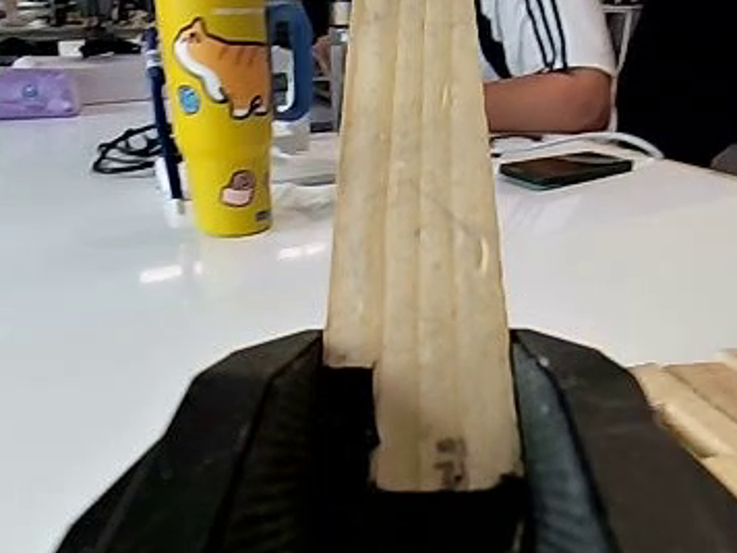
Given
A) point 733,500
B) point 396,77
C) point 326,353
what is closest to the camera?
point 733,500

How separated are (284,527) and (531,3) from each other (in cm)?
106.4

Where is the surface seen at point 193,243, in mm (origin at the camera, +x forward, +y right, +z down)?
(541, -147, -27)

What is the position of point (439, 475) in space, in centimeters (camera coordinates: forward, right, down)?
(7.9, 0.9, 2.6)

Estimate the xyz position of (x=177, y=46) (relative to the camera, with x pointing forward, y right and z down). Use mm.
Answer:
(495, -144, -173)

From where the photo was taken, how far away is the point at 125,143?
841 millimetres

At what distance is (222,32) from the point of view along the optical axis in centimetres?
49.0

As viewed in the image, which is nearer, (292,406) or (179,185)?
(292,406)

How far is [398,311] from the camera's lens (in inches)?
3.67

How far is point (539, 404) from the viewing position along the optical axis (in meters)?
0.07

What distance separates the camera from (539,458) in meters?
0.07

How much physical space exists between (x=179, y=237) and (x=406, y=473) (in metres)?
0.51

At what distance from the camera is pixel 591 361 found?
7.6 cm

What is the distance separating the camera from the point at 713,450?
231 millimetres

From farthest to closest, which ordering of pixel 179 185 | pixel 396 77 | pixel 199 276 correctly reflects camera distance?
pixel 179 185 > pixel 199 276 > pixel 396 77

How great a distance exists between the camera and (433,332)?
0.298 feet

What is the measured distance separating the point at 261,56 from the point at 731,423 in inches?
16.81

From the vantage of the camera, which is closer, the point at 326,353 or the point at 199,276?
the point at 326,353

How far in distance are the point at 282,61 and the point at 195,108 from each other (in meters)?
0.11

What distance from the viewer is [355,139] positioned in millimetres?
120

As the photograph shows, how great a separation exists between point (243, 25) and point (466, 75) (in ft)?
1.36

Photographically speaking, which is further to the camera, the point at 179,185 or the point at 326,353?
the point at 179,185
